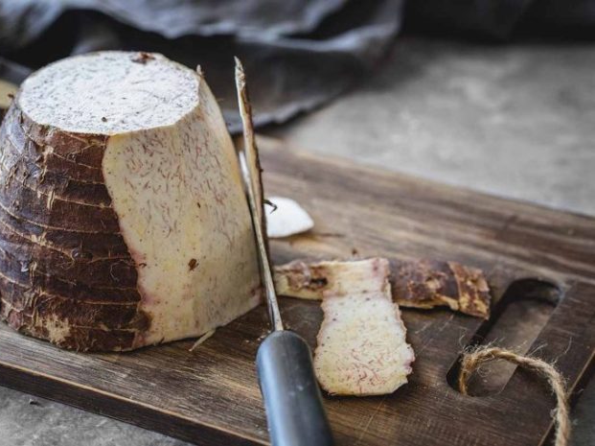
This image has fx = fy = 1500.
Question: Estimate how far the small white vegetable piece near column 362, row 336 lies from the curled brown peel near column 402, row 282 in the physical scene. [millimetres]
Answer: 51

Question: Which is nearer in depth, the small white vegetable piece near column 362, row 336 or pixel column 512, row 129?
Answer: small white vegetable piece near column 362, row 336

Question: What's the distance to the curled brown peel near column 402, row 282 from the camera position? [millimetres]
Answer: 675

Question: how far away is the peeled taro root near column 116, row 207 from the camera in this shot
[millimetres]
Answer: 605

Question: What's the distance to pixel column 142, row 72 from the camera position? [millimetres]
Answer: 651

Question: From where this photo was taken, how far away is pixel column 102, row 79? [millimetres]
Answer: 645

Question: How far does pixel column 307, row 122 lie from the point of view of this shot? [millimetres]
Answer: 894

